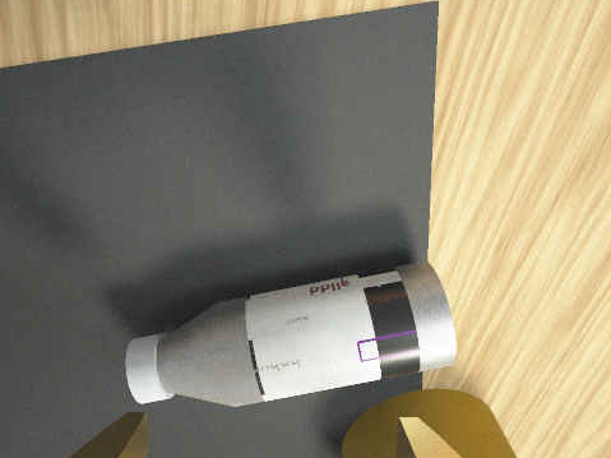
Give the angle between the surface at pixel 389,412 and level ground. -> 90°
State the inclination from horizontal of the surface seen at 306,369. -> 12°
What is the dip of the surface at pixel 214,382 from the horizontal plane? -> 26°
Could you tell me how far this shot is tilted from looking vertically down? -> 31°
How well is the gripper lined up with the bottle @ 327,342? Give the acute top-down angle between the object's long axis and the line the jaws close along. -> 11°
